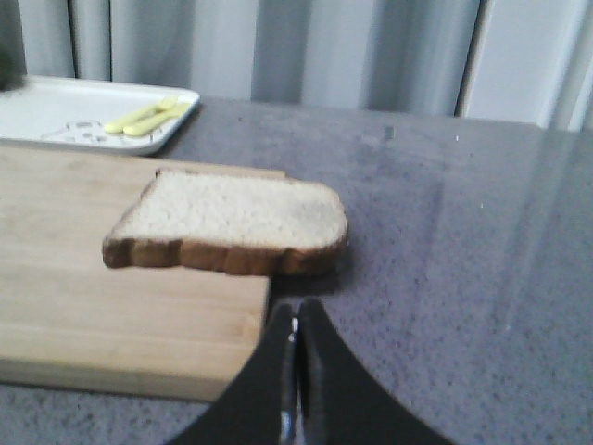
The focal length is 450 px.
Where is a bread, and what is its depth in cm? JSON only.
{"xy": [232, 224], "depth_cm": 27.6}
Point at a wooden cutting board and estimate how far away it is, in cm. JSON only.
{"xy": [170, 333], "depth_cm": 21.2}
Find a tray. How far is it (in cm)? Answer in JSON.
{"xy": [60, 113], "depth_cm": 55.8}
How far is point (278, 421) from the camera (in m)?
0.07
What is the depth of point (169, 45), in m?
0.74
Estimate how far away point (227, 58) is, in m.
0.73
